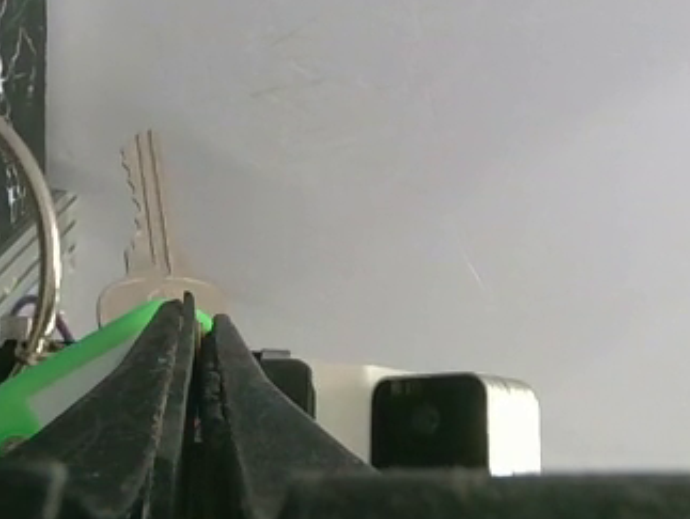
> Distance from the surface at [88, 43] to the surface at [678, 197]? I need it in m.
About 0.50 metres.
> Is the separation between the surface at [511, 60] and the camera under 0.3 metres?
No.
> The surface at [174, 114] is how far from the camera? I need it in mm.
About 731 millimetres.
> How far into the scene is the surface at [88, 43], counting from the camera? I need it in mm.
About 704 millimetres.
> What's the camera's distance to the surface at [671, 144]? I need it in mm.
About 684 millimetres.
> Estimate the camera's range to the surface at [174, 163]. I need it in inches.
About 30 inches.
